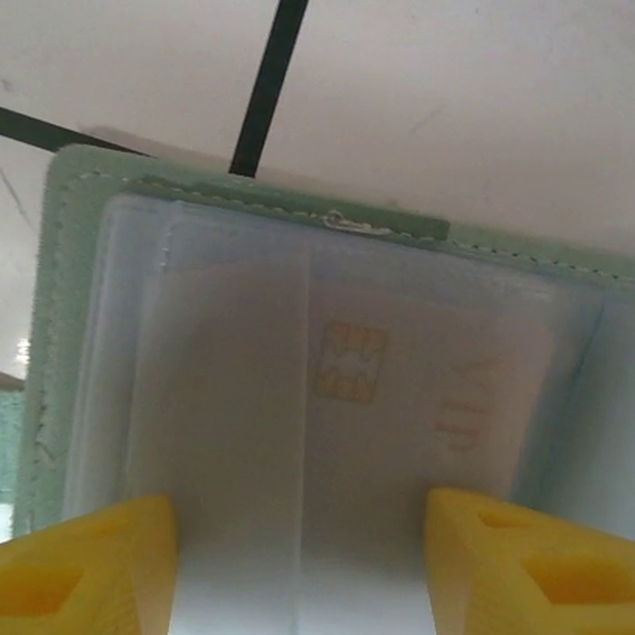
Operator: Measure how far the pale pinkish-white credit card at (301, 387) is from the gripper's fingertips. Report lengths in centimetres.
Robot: about 2 cm
